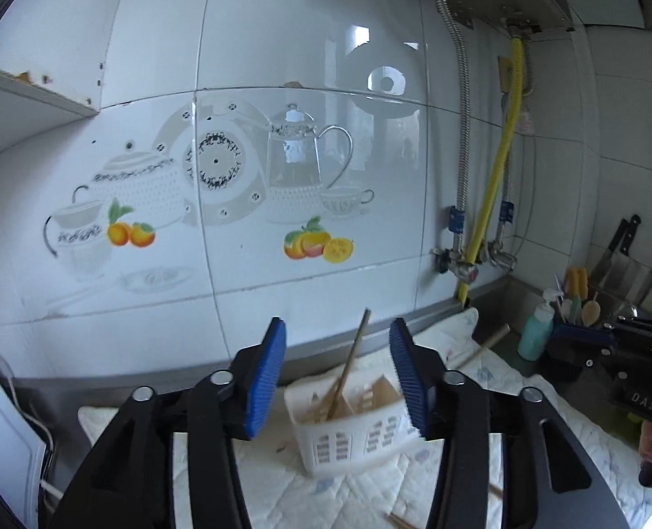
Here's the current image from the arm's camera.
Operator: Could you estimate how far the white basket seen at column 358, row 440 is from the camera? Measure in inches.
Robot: Around 10.6 inches
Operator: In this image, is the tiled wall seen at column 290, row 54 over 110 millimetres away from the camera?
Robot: Yes
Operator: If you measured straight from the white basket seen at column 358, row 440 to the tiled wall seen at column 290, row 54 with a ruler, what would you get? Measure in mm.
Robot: Around 462 millimetres
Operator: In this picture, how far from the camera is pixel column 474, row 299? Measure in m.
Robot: Around 0.519 metres
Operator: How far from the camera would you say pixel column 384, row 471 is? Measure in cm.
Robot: Around 29.5 centimetres
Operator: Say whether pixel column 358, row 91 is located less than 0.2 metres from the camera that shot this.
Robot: No
